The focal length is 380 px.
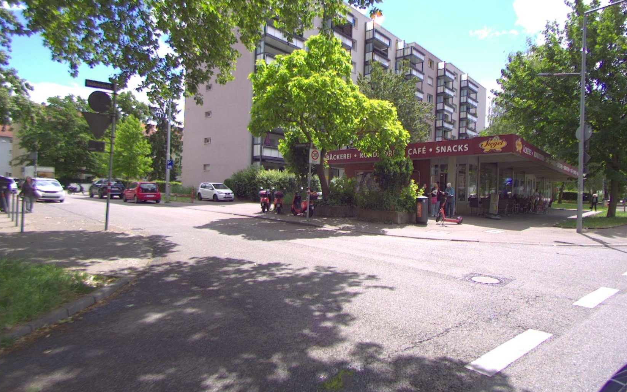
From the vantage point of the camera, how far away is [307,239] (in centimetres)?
1061

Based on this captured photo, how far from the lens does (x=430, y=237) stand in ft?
39.2

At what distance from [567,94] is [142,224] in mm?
24605

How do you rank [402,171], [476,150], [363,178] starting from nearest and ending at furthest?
[402,171] < [476,150] < [363,178]

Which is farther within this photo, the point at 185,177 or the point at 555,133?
the point at 185,177

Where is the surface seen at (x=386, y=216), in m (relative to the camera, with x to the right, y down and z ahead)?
(2.95, 0.81, 15.19)

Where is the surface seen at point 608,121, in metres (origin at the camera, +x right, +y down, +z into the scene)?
(17.32, -4.21, 21.85)

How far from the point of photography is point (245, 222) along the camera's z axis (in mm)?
14665

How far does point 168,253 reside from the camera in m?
8.43

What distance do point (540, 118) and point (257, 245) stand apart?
18.5 meters

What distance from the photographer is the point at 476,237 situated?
11.8m

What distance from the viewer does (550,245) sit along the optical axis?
34.3ft

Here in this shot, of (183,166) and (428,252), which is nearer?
(428,252)

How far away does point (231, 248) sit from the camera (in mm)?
9063

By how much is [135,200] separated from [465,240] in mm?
22350

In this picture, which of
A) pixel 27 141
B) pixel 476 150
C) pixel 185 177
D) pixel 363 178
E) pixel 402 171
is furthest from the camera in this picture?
pixel 27 141

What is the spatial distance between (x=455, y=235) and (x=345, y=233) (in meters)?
3.60

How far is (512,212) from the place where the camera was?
2156cm

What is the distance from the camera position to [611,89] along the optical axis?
57.4ft

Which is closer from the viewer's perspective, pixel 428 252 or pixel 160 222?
pixel 428 252

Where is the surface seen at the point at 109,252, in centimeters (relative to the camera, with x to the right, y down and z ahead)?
(-443, 118, 827)

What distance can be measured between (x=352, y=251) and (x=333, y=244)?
112 cm

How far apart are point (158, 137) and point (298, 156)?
60116 mm
